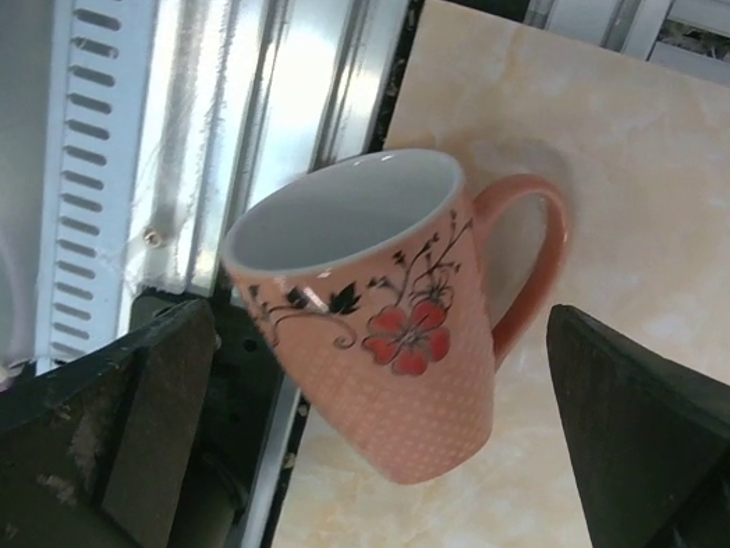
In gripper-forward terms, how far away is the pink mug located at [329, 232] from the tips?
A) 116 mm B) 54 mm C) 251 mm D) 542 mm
B

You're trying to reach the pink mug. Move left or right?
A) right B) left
B

